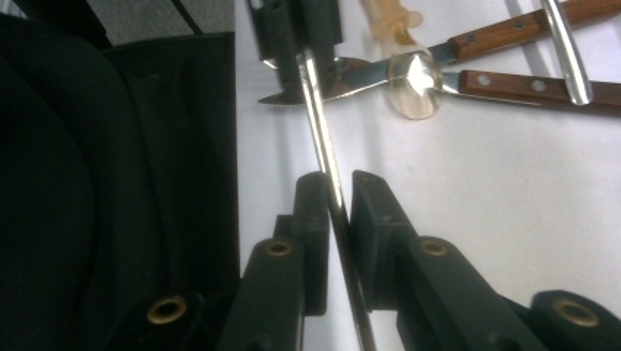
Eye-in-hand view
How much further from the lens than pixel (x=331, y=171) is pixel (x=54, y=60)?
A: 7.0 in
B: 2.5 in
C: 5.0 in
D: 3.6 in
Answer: C: 5.0 in
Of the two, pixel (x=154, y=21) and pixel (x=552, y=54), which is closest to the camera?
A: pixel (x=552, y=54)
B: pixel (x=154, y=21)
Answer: A: pixel (x=552, y=54)
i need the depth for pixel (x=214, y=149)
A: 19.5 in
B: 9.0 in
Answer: B: 9.0 in
